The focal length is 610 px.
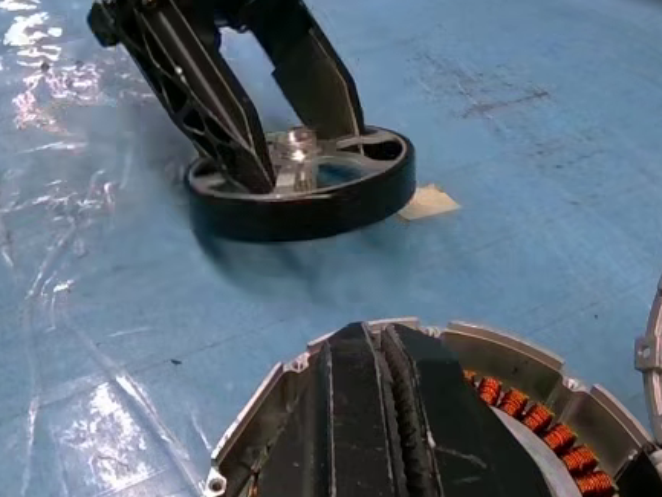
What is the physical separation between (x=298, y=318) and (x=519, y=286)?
3.22 inches

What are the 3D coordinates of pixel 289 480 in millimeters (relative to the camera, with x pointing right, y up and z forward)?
(-4, -25, 64)

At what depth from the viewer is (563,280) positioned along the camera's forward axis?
22.2cm

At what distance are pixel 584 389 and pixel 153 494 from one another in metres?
0.110

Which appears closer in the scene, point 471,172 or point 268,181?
point 268,181

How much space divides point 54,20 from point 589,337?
0.349 m

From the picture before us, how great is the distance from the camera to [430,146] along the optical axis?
0.927 feet

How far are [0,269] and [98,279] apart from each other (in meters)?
0.036

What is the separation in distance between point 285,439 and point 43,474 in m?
0.113

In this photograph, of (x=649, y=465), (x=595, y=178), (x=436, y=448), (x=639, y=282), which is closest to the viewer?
(x=436, y=448)

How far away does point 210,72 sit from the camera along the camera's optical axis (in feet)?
0.657

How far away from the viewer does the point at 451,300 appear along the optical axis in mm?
210

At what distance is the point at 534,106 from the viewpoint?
1.045ft

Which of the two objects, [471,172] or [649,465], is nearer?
[649,465]

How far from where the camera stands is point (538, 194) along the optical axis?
0.261 m

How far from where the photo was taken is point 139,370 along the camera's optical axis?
0.177 metres

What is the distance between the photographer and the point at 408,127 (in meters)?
0.295

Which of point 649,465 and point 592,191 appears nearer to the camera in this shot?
point 649,465

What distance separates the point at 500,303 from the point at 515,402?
0.069m

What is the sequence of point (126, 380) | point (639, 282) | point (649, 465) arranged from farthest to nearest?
point (639, 282)
point (126, 380)
point (649, 465)

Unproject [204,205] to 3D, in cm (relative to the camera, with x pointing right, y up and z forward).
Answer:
(-4.4, 1.4, 20.7)

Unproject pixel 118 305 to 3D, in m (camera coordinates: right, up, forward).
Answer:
(-0.071, -0.019, 0.196)

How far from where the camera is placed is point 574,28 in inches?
15.54
